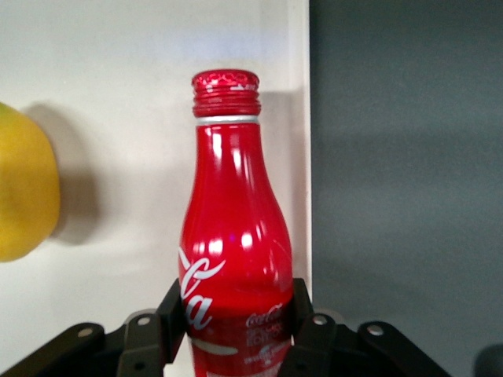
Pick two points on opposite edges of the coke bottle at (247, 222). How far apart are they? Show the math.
Real span: about 4.0 cm
Opposite edges: (183, 224), (284, 222)
Span in pixels = sqrt((284 - 183)^2 + (224 - 222)^2) = 101 px
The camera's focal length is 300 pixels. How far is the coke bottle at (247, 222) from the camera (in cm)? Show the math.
Depth = focal length * real span / span in pixels = 300 * 4.0 / 101 = 11.9 cm
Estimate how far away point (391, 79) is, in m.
0.168
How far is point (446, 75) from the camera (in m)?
0.167
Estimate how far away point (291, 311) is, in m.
0.125
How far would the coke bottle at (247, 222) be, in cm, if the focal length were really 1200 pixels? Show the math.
Depth = focal length * real span / span in pixels = 1200 * 4.0 / 101 = 47.5 cm
